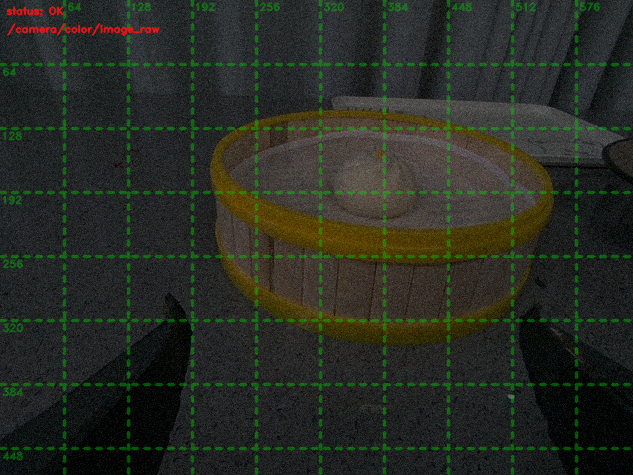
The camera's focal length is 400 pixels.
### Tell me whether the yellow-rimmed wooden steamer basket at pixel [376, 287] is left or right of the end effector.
Right.

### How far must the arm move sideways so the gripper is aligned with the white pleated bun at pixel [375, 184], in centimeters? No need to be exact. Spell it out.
Right three centimetres.

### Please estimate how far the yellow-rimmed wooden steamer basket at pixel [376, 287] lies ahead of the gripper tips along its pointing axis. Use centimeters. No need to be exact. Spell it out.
Seven centimetres.

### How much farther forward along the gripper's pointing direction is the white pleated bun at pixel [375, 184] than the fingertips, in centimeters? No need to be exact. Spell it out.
Sixteen centimetres.

